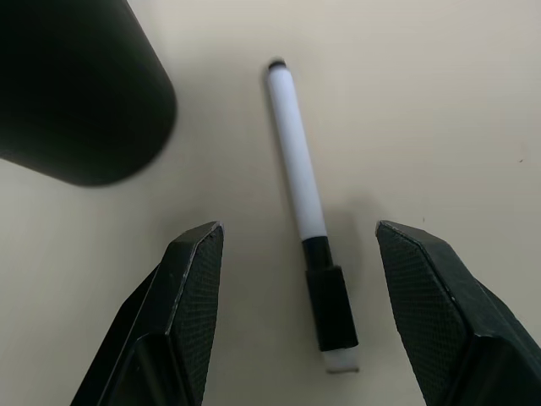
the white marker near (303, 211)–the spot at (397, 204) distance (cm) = 3.2
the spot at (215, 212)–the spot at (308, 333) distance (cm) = 5.1
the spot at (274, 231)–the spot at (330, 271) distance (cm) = 2.3
